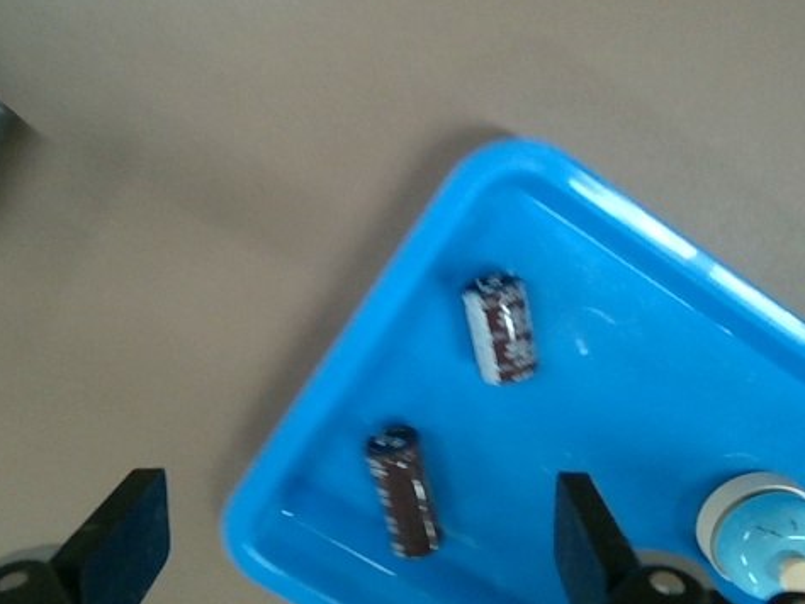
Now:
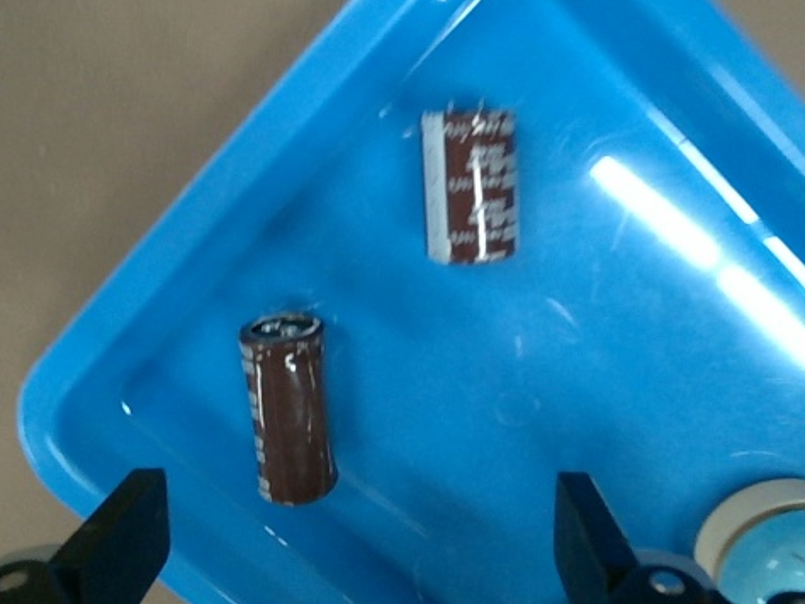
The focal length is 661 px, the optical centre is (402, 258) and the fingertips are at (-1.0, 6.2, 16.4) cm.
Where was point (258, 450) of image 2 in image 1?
[390, 525]
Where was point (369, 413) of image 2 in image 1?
[455, 484]
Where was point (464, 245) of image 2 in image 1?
[507, 372]
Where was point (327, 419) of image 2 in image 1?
[430, 496]
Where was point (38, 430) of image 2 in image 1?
[239, 540]
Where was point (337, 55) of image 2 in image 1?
[403, 268]
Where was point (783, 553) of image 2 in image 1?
[752, 527]
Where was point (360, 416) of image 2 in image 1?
[450, 488]
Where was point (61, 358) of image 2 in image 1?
[251, 491]
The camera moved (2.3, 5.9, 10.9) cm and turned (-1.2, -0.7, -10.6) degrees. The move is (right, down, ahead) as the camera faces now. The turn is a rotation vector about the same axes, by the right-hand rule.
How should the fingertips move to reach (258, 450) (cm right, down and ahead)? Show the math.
Match in image 1: (390, 525)
Lens distortion: small
Without the rotation = (390, 525) rotated by (1.2, 0.7, 10.6) degrees = (351, 503)
Shift in x = 351 - 258 = 93 px
Pixels from centre = 351 - 402 = -51 px
Depth = (focal length * move right - pixels from centre * move ahead) / shift = (661 * 2.3 - (-51) * 10.9) / 93 = (1520.3 - (-555.9)) / 93 = 2076.2 / 93 = 22.3 cm
Right of the camera = (x - centre x) * depth / focal length = (258 - 402) * 22.3 / 661 = -4.9 cm
Down from the camera = (y - centre y) * depth / focal length = (450 - 258) * 22.3 / 661 = 6.5 cm
Offset = (right, down, depth) - fingertips = (-4.9, 6.5, 22.3) - (-1.0, 6.2, 16.4) = (-3.9, 0.3, 5.9) cm
Is that point where the fingertips would close? no
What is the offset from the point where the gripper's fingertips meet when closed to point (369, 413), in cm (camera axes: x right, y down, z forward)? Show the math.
Match in image 1: (455, 484)
Lens distortion: small
Without the rotation = (455, 484) rotated by (1.2, 0.7, 10.6) degrees = (422, 475)
Shift in y = 475 - 413 = 62 px
Pixels from centre = 475 - 258 = 217 px
Depth = (focal length * move down - pixels from centre * move ahead) / shift = (661 * 5.9 - 217 * 10.9) / 62 = (3899.9 - 2365.3) / 62 = 1534.6 / 62 = 24.8 cm
Right of the camera = (x - centre x) * depth / focal length = (369 - 402) * 24.8 / 661 = -1.2 cm
Down from the camera = (y - centre y) * depth / focal length = (413 - 258) * 24.8 / 661 = 5.8 cm
Offset = (right, down, depth) - fingertips = (-1.2, 5.8, 24.8) - (-1.0, 6.2, 16.4) = (-0.2, -0.4, 8.4) cm
Is that point where the fingertips would close? no
